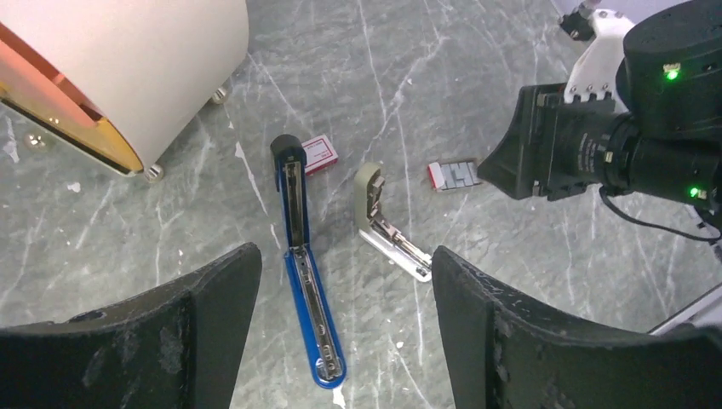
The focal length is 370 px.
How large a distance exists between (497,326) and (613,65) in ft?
0.995

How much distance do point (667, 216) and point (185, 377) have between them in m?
0.701

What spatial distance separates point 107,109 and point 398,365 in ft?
1.194

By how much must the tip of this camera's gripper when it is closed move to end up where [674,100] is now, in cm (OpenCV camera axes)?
(18.4, -7.7, 5.6)

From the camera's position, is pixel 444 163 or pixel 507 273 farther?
pixel 444 163

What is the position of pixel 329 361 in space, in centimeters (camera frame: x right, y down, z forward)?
(-3.2, 16.3, 38.6)

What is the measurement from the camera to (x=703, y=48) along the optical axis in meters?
0.185

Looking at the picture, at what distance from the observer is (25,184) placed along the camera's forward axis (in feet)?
1.275

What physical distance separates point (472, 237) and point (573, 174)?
7.51 inches

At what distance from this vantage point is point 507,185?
35.8 centimetres

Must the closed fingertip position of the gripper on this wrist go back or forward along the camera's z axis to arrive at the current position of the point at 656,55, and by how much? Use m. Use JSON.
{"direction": "forward", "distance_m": 0.048}

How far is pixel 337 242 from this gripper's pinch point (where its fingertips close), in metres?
0.292

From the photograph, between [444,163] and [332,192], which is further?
[444,163]

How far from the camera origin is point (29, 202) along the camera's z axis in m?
0.384

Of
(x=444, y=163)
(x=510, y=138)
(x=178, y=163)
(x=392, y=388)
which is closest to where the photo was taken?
(x=510, y=138)

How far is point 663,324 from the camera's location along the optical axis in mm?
499

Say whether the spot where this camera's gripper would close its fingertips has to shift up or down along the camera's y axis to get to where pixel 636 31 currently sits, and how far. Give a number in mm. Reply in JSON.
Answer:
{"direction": "up", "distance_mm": 123}

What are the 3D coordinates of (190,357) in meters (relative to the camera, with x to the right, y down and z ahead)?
(-0.040, 0.036, 0.087)

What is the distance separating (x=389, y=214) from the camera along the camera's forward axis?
46.5 centimetres

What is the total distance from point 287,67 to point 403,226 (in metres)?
0.266

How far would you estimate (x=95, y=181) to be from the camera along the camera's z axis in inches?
15.91

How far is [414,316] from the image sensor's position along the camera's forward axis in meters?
0.432

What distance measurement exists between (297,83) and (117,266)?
0.307 meters

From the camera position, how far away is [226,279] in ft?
0.359

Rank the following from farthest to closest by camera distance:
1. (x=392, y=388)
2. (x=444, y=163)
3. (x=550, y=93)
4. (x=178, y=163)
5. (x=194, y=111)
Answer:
(x=444, y=163) > (x=178, y=163) > (x=392, y=388) > (x=194, y=111) > (x=550, y=93)

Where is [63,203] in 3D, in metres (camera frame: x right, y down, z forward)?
(-0.319, -0.004, 0.390)

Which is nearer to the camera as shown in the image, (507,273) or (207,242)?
(207,242)
